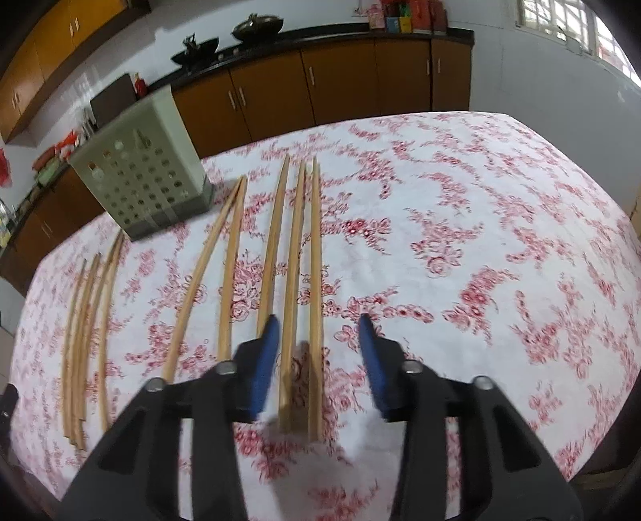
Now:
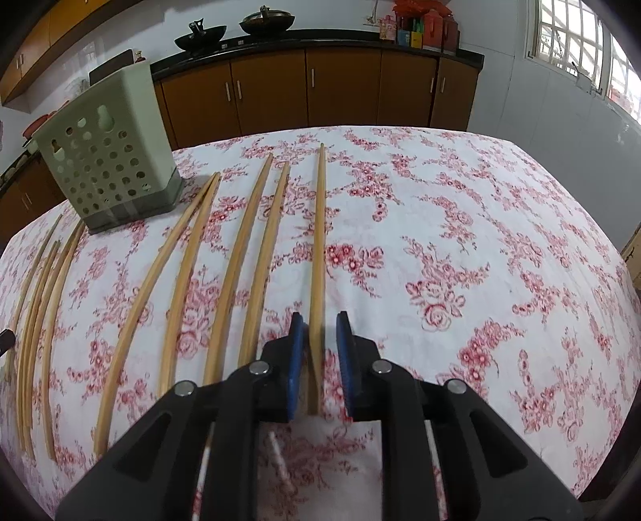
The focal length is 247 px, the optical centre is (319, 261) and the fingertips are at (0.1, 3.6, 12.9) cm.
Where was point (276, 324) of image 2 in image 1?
[310, 284]
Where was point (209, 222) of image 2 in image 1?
[245, 216]
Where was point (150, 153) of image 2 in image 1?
[185, 164]
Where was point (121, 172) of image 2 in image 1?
[160, 183]
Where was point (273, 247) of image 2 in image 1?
[301, 228]
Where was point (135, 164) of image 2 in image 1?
[172, 175]
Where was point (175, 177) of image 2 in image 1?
[207, 183]
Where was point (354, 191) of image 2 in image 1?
[362, 177]
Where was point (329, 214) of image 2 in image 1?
[343, 197]
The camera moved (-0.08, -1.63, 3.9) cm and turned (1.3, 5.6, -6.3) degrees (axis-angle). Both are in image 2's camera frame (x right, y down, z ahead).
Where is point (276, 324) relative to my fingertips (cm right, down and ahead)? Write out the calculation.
In image 1: (310, 284)
Lens distortion: too large to triangulate
Depth by eye ≈ 12.9 cm
Right of the camera = (x − centre x) × depth / focal length = (276 − 319) × 12.9 / 247 = -2.2 cm
Down from the camera = (y − centre y) × depth / focal length = (324 − 261) × 12.9 / 247 = 3.3 cm
Offset = (right, down, depth) − fingertips = (-2.2, 3.3, 12.9) − (0.1, 3.6, 12.9) = (-2.3, -0.3, 0.0) cm
Between the fingers? maybe
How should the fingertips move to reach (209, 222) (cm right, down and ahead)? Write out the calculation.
In image 1: (245, 216)
Lens distortion: too large to triangulate
Depth by eye ≈ 18.3 cm
Right of the camera ≈ -8.8 cm
Down from the camera ≈ -3.2 cm
Offset = (right, down, depth) − fingertips = (-8.8, -3.2, 18.3) − (0.1, 3.6, 12.9) = (-8.9, -6.8, 5.4) cm
Between the fingers? no
